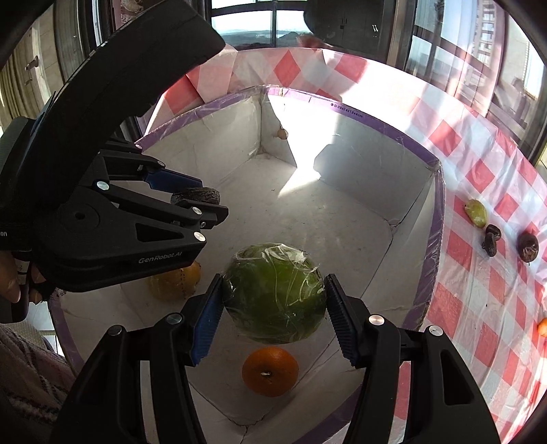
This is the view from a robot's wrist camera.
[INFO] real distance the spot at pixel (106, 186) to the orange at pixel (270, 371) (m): 0.16
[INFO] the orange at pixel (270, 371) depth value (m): 0.13
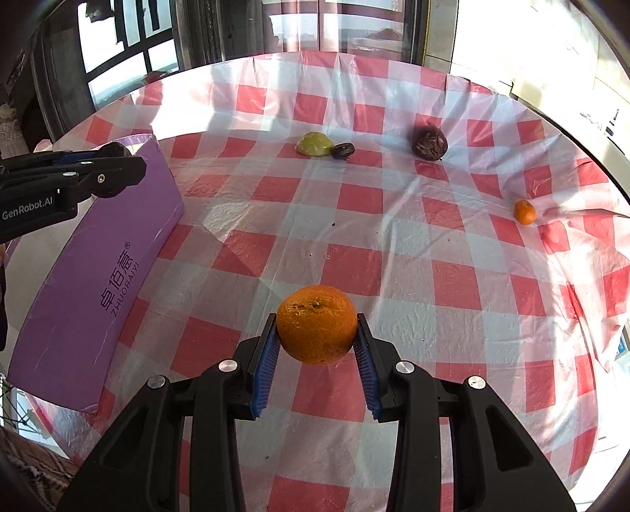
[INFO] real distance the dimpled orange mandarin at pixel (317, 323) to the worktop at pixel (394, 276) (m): 0.16
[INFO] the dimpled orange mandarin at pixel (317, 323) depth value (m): 0.09
